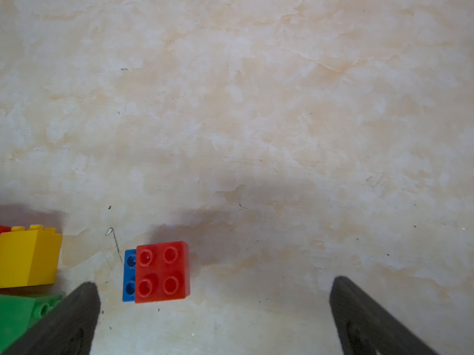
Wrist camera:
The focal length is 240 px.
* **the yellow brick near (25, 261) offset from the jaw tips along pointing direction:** 70 mm.
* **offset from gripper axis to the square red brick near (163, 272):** Left: 34 mm; down: 42 mm.
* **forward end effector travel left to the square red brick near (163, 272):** 44 mm.
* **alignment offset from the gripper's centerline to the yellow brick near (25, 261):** Left: 148 mm; down: 63 mm.
